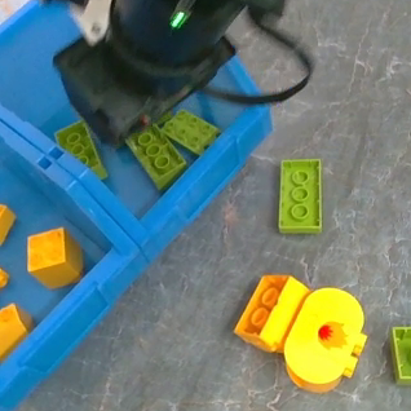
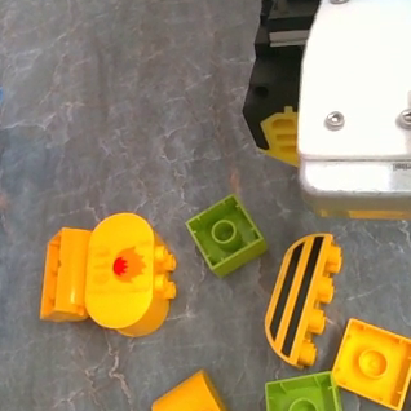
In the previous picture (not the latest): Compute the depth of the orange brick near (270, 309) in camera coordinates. Somewhere near 0.348 meters.
